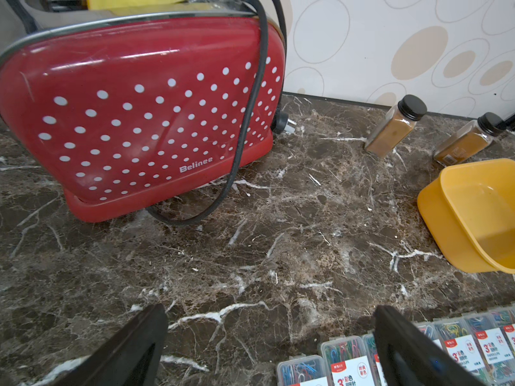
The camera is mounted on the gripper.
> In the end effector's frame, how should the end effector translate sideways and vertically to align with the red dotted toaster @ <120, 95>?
4.3 in left and 3.0 in up
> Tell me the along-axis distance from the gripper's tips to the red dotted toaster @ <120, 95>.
4.2 in
